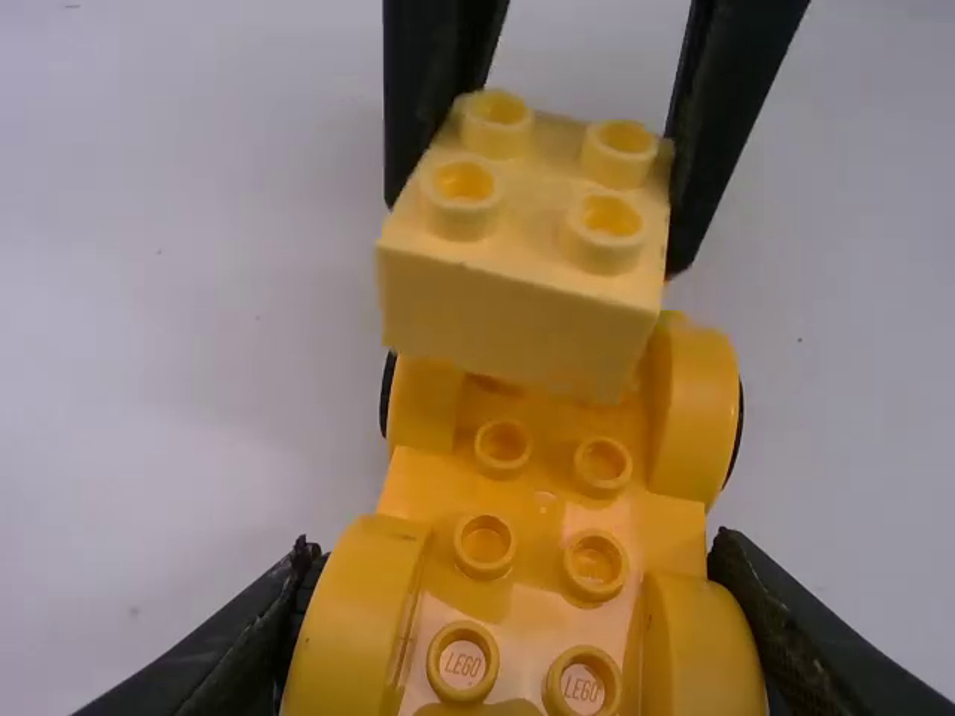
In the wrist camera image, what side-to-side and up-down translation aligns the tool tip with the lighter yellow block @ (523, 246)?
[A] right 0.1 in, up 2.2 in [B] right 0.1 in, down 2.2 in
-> [A] right 0.1 in, up 2.2 in
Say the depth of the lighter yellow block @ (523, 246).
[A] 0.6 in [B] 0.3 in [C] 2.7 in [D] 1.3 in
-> [C] 2.7 in
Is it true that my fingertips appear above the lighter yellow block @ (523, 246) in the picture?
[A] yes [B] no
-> [B] no
